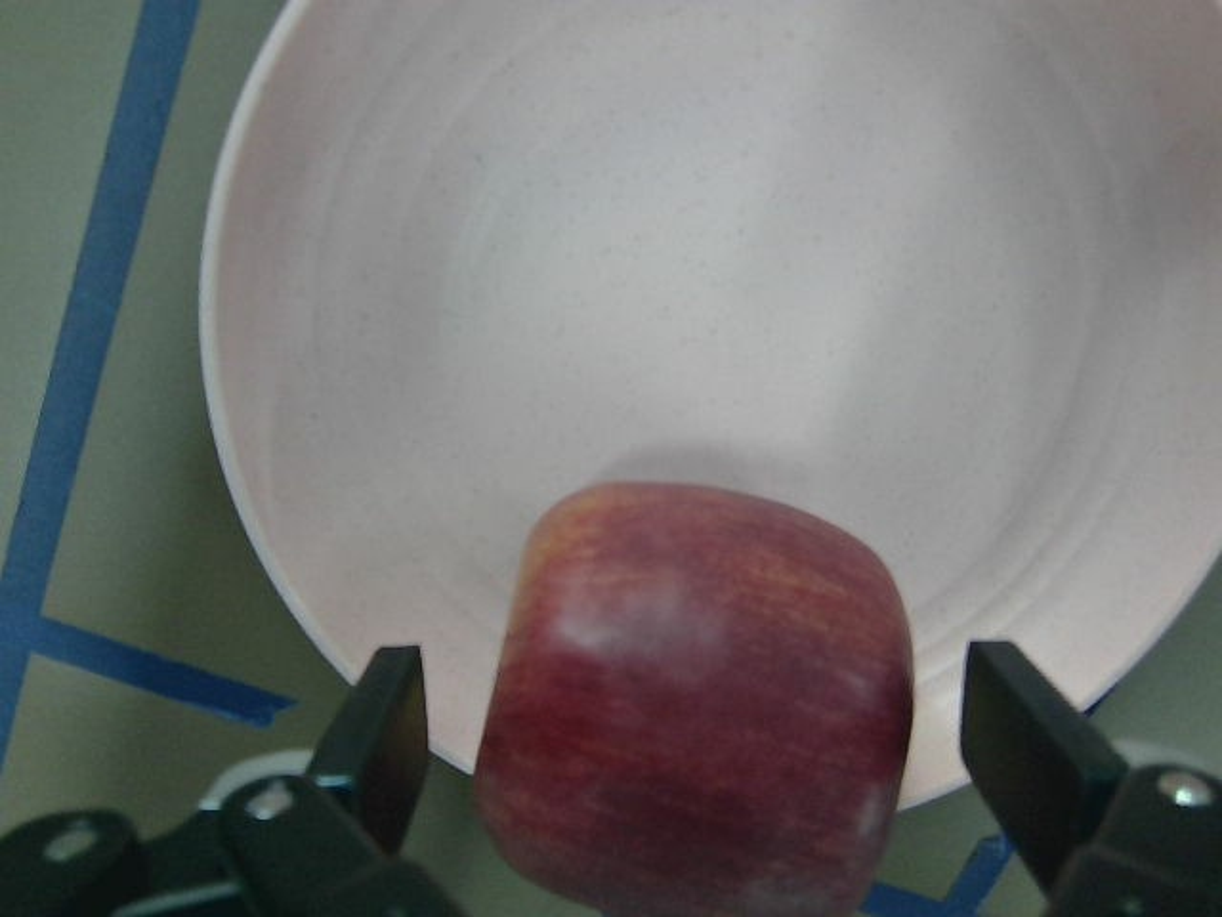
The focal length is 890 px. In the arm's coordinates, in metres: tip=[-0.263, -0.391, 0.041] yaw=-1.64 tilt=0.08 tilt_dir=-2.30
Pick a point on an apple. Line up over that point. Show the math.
Apple: at (697, 688)
Spot straight below the gripper: (690, 671)
Offset right in the picture ~ -0.002 m
Offset up in the picture ~ 0.012 m
Picture right, in the arm's axes = (cos(yaw), sin(yaw)) = (cos(-1.64), sin(-1.64)) = (-0.069, -0.998)
Picture up, in the arm's axes = (-sin(yaw), cos(yaw)) = (0.998, -0.069)
Move = offset right * picture right + offset up * picture up = -0.002 * (-0.069, -0.998) + 0.012 * (0.998, -0.069) = (0.012, 0.001) m
Goal = tip + move = (-0.263, -0.391) + (0.012, 0.001) = (-0.251, -0.390) m
Length of the move = sqrt(0.012**2 + 0.001**2) = 0.012 m
Lined up to begin with (within 0.02 m)? 0.012 < 0.02, so yes
